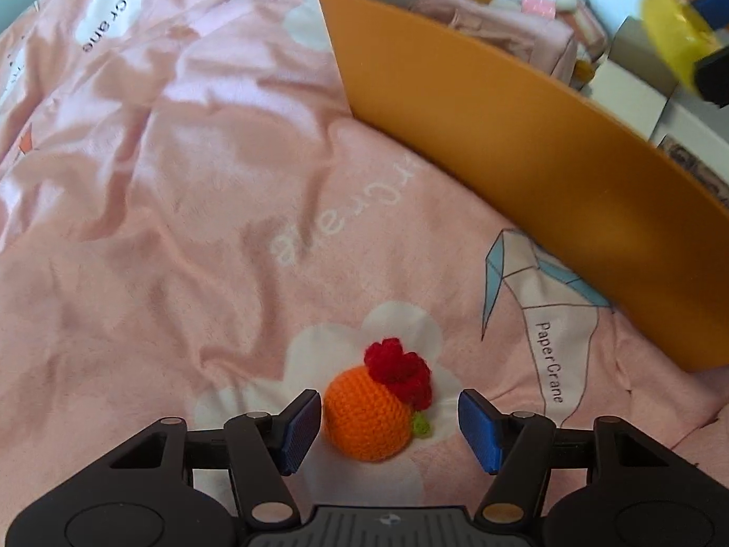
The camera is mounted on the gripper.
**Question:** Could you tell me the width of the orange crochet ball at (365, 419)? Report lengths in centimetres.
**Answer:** I'd say 4.3 cm.

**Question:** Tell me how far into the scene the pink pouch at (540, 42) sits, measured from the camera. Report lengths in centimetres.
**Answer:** Estimated at 17.3 cm.

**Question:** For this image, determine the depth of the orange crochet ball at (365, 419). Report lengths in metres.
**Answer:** I'd estimate 0.157 m.

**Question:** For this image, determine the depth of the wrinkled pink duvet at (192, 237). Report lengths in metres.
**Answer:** Somewhere near 0.200 m.

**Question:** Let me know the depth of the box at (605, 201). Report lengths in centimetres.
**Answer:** Its depth is about 15.5 cm.

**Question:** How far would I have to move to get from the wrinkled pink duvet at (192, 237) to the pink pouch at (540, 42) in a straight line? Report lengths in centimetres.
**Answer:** About 22.6 cm, straight-line.

